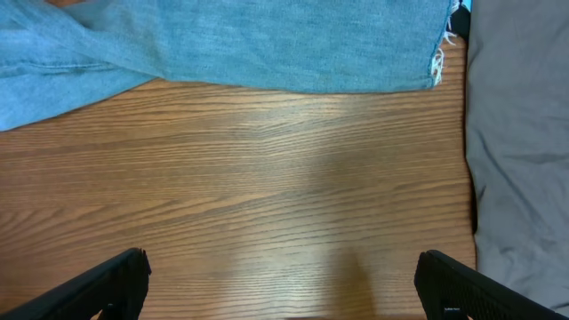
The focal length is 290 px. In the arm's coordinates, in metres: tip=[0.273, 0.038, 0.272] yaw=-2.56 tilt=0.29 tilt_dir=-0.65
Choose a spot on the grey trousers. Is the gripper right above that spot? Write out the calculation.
Grey trousers: at (518, 50)
Where the gripper would land: (305, 153)
Gap right in the image ≈ 0.217 m
Gap up in the image ≈ 0.116 m
Image right, in the arm's axes = (cos(yaw), sin(yaw)) = (cos(-2.56), sin(-2.56)) = (-0.836, -0.549)
Image up, in the arm's axes = (-sin(yaw), cos(yaw)) = (0.549, -0.836)
Move = gap right · image right + gap up · image up = 0.217 · (-0.836, -0.549) + 0.116 · (0.549, -0.836) = (-0.118, -0.216) m
Target = tip + move = (0.273, 0.038) + (-0.118, -0.216) = (0.155, -0.178) m
Distance to move = √((-0.118)² + (-0.216)²) = 0.246 m
Lined up (within 0.02 m)? 0.246 ≥ 0.02, so no
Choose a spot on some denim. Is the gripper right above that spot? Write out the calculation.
Denim: at (87, 49)
Where the gripper would land: (305, 153)
Gap right in the image ≈ -0.272 m
Gap up in the image ≈ 0.130 m
Image right, in the arm's axes = (cos(yaw), sin(yaw)) = (cos(-2.56), sin(-2.56)) = (-0.836, -0.549)
Image up, in the arm's axes = (-sin(yaw), cos(yaw)) = (0.549, -0.836)
Move = gap right · image right + gap up · image up = -0.272 · (-0.836, -0.549) + 0.130 · (0.549, -0.836) = (0.299, 0.041) m
Target = tip + move = (0.273, 0.038) + (0.299, 0.041) = (0.572, 0.079) m
Distance to move = √(0.299² + 0.041²) = 0.302 m
Lined up (within 0.02 m)? 0.302 ≥ 0.02, so no
